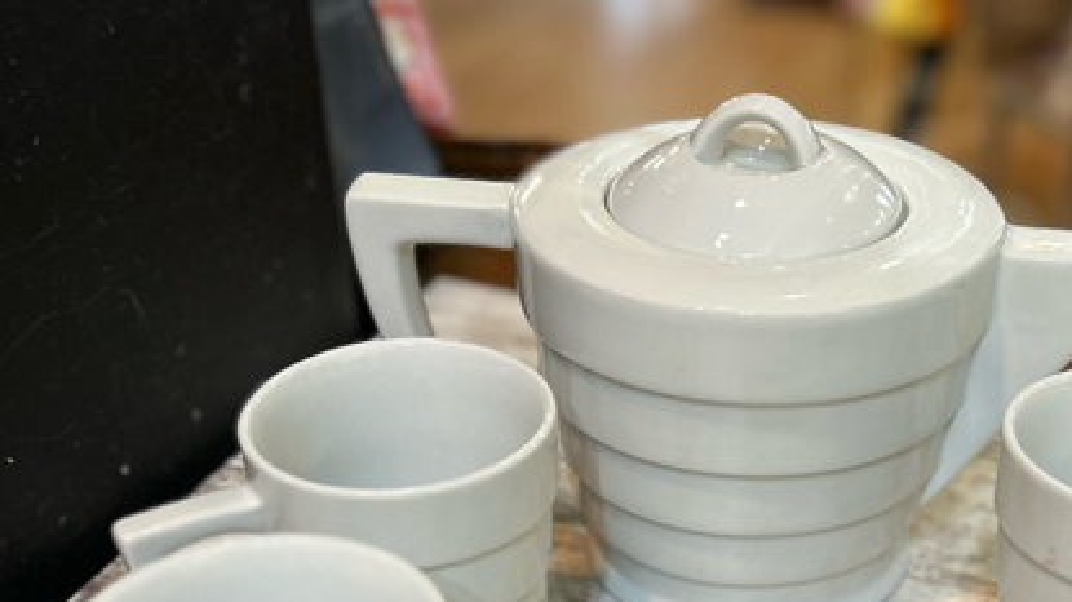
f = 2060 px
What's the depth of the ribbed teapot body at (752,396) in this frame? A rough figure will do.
57 centimeters

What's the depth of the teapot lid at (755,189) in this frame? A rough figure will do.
59 centimeters

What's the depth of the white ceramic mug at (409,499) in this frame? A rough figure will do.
52 centimeters

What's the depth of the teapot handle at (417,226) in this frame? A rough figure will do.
64 centimeters

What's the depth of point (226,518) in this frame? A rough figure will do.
54 centimeters

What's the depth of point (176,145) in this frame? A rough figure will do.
67 centimeters

